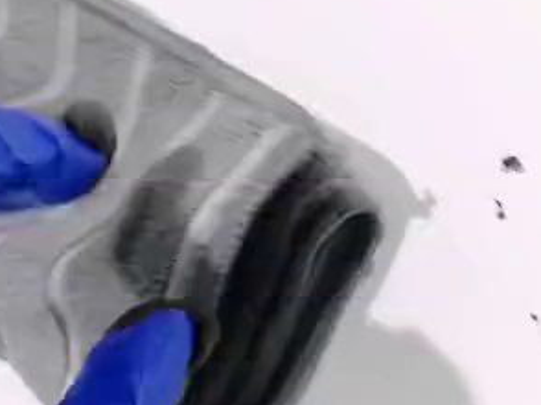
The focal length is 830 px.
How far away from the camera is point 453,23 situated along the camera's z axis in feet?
0.56

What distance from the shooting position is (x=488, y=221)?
17.0cm

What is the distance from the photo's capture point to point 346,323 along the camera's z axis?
0.19 m

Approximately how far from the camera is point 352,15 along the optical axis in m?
0.18

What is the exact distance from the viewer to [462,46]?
169 millimetres

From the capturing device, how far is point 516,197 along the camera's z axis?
16.7 cm

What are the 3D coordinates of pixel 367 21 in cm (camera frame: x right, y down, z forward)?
(2.0, -3.8, 17.8)

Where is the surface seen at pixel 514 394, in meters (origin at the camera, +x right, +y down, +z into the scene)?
(0.050, 0.039, 0.170)

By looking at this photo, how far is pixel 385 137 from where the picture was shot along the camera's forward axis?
17.9 cm

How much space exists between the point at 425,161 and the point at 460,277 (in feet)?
0.08

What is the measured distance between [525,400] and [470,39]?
74 mm

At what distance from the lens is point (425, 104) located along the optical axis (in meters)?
0.17

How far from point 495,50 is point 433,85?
0.046ft

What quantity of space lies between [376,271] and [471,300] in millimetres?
22

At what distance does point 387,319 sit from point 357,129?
4.2 cm

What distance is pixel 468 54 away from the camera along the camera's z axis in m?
0.17

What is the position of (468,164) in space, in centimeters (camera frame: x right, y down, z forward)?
(4.0, -0.8, 17.1)
